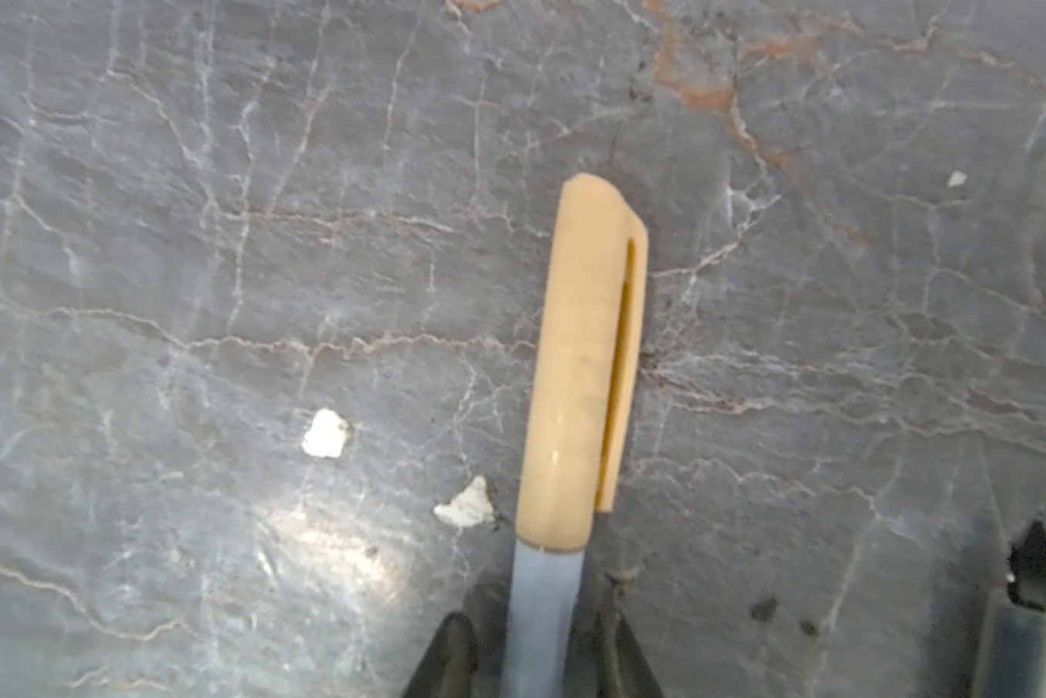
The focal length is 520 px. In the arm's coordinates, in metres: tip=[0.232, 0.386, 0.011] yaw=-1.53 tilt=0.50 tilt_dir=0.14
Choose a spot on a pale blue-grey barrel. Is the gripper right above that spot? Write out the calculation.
Pale blue-grey barrel: at (534, 663)
Where the gripper would land: (526, 648)
Offset right in the image ≈ 0.002 m
Offset up in the image ≈ 0.003 m
Image right, in the arm's axes = (cos(yaw), sin(yaw)) = (cos(-1.53), sin(-1.53)) = (0.041, -0.999)
Image up, in the arm's axes = (-sin(yaw), cos(yaw)) = (0.999, 0.041)
Move = offset right × image right + offset up × image up = 0.002 × (0.041, -0.999) + 0.003 × (0.999, 0.041) = (0.003, -0.002) m
Target = tip + move = (0.232, 0.386) + (0.003, -0.002) = (0.235, 0.384) m
Length of the move = √(0.003² + (-0.002)²) = 0.004 m
Lined up (within 0.02 m)? 0.004 < 0.02, so yes
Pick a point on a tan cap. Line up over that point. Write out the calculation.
Tan cap: at (579, 356)
Where the gripper would land: (526, 648)
Offset right in the image ≈ 0.009 m
Offset up in the image ≈ 0.050 m
Image right, in the arm's axes = (cos(yaw), sin(yaw)) = (cos(-1.53), sin(-1.53)) = (0.041, -0.999)
Image up, in the arm's axes = (-sin(yaw), cos(yaw)) = (0.999, 0.041)
Move = offset right × image right + offset up × image up = 0.009 × (0.041, -0.999) + 0.050 × (0.999, 0.041) = (0.050, -0.007) m
Target = tip + move = (0.232, 0.386) + (0.050, -0.007) = (0.282, 0.379) m
Length of the move = √(0.050² + (-0.007)²) = 0.050 m
Already lined up (within 0.02 m)? 0.050 ≥ 0.02, so no
